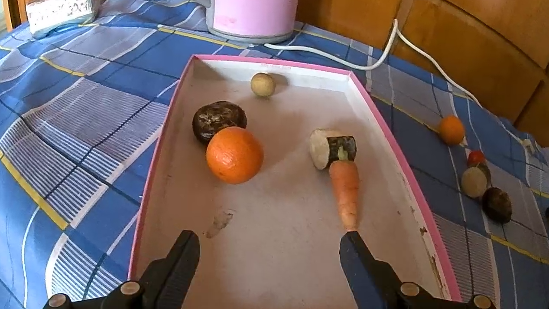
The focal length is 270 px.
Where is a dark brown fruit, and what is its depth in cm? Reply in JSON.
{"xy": [219, 115], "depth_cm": 20.8}
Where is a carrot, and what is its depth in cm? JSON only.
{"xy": [344, 173], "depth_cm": 18.3}
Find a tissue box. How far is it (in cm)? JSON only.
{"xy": [74, 3], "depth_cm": 38.1}
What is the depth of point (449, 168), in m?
0.266
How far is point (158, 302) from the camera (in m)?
0.067
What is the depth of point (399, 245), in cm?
17.7
